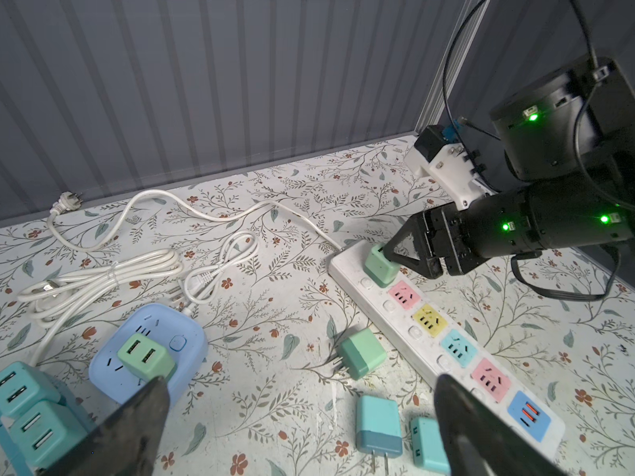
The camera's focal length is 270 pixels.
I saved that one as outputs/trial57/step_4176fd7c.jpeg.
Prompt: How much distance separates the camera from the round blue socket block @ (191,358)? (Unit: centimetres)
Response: 28.6

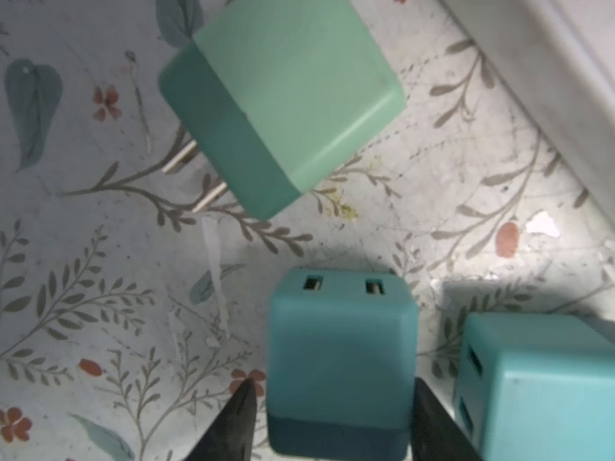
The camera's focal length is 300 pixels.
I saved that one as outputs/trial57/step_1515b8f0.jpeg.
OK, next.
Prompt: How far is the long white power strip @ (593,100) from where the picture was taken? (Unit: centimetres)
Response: 5.4

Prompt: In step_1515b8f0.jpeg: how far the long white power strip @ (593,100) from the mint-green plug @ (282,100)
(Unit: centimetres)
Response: 6.3

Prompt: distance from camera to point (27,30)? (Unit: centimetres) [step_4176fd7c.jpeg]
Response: 31.6

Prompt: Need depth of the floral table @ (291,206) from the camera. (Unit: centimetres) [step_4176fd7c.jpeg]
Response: 51.2

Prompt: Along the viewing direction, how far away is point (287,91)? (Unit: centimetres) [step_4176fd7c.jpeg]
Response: 54.5

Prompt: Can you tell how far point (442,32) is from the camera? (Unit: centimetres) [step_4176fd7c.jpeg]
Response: 65.1

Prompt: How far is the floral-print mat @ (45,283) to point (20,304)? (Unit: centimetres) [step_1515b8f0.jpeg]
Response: 1.4

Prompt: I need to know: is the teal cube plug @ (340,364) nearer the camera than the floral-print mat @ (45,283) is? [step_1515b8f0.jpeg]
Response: yes

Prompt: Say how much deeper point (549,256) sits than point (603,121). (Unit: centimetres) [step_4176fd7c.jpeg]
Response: 32.8

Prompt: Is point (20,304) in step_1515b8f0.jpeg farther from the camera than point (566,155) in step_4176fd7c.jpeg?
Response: no

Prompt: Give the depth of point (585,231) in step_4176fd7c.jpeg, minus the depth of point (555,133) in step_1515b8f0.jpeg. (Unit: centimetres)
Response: 13.9

